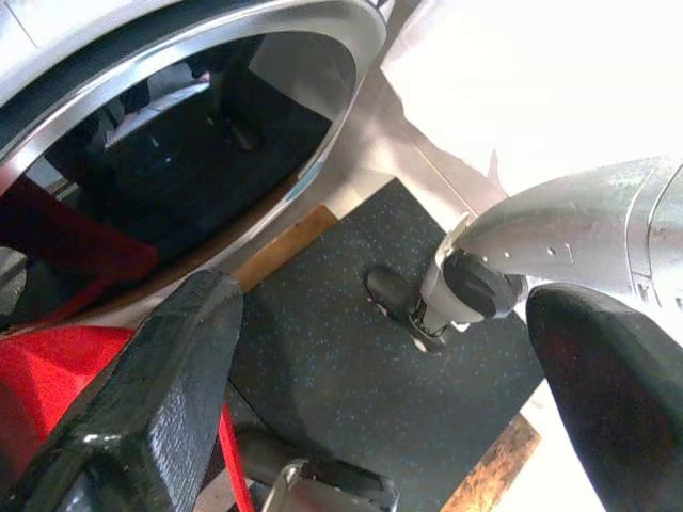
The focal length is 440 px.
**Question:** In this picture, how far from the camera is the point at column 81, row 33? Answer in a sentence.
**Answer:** It's about 0.196 metres away.

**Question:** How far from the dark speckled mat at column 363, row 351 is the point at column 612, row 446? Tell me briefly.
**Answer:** Close to 0.681 metres.

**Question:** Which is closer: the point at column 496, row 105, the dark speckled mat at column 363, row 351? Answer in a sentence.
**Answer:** I'd say the point at column 496, row 105.

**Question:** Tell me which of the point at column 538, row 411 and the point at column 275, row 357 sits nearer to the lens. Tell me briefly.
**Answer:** The point at column 275, row 357.

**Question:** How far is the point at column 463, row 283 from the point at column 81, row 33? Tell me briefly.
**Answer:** Best guess: 0.352 metres.

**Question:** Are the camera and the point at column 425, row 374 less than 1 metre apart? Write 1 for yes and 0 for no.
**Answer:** 1

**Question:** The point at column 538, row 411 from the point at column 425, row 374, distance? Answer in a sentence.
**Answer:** They're about 0.301 metres apart.

